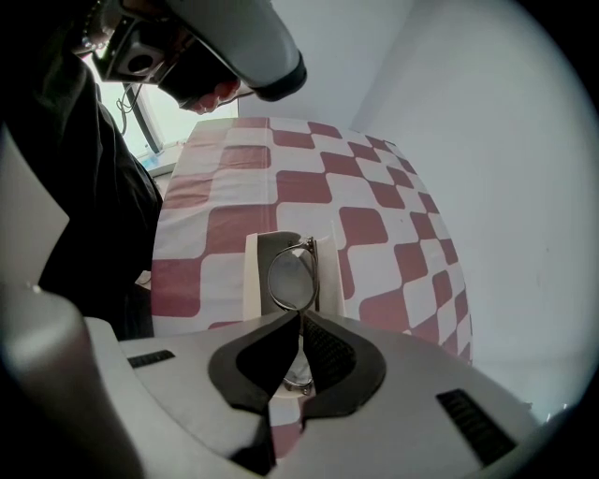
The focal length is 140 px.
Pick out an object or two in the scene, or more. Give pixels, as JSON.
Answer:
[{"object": "glasses", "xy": [290, 278]}]

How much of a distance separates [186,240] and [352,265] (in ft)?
0.699

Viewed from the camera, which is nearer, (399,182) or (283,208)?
(283,208)

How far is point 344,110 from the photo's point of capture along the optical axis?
100.1cm

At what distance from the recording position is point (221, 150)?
207 mm

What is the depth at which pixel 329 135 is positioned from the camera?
0.297 m

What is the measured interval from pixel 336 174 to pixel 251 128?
208 mm

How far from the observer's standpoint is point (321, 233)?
7.39 inches

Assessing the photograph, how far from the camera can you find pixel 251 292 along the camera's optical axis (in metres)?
0.132

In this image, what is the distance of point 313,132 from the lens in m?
0.285

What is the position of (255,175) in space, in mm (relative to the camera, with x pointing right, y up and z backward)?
(-69, 100, -202)

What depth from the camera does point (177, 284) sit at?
125 millimetres

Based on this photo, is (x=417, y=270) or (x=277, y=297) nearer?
(x=277, y=297)

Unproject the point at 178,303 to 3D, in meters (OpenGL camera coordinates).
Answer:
(-0.135, -0.070, -0.118)

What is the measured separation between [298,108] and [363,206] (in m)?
1.297

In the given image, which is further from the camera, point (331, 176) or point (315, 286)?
point (331, 176)

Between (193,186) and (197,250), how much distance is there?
0.101 m

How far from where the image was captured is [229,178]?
0.622 ft
